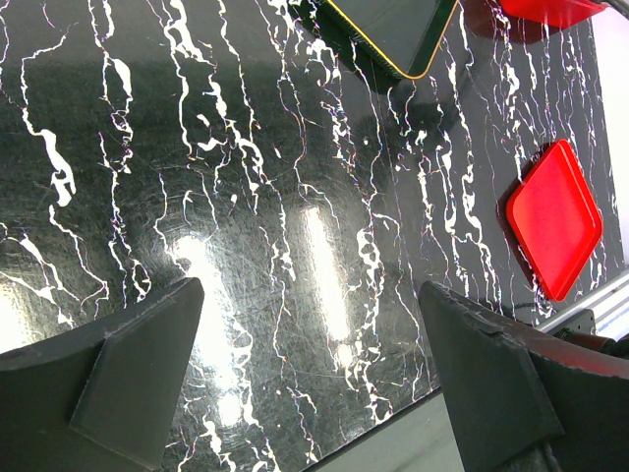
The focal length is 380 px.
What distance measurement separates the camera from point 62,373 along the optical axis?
0.067 m

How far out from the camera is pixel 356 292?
0.387m

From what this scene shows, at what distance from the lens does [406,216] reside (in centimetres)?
42.3

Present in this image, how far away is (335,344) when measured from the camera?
0.374 metres

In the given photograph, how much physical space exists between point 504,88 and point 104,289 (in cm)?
53.7

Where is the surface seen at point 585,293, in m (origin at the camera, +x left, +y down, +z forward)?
(-0.440, 0.088, 0.619)

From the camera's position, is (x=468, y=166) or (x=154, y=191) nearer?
(x=154, y=191)

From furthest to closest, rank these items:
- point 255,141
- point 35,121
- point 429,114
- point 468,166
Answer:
point 468,166 > point 429,114 > point 255,141 > point 35,121

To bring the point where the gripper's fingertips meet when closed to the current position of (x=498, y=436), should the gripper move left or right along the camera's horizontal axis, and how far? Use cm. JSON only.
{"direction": "right", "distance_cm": 4.4}

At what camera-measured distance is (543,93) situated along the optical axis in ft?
1.868

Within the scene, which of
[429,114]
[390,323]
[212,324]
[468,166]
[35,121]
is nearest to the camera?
[35,121]

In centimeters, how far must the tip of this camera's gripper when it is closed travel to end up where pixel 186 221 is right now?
18.9

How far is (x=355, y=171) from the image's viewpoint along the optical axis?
38.9 centimetres

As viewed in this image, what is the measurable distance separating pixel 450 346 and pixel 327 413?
0.285 metres

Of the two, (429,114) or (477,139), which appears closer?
(429,114)

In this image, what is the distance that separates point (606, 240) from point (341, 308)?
0.563 meters

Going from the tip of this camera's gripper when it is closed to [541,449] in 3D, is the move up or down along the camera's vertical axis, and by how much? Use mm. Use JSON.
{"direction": "down", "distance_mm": 21}

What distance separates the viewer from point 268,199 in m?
0.341

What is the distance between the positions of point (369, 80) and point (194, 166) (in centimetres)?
21.0

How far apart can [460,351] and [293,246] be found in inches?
9.91

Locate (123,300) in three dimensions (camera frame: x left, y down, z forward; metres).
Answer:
(0.142, 0.045, 0.281)

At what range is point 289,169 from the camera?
0.351 metres

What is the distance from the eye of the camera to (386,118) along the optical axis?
41.2 cm

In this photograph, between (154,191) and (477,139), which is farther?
(477,139)

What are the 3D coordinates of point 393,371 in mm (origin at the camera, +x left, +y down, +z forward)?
(-83, 141, 410)

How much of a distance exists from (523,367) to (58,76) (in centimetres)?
32.0

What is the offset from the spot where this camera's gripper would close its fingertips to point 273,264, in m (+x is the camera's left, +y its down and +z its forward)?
(0.036, 0.002, 0.193)
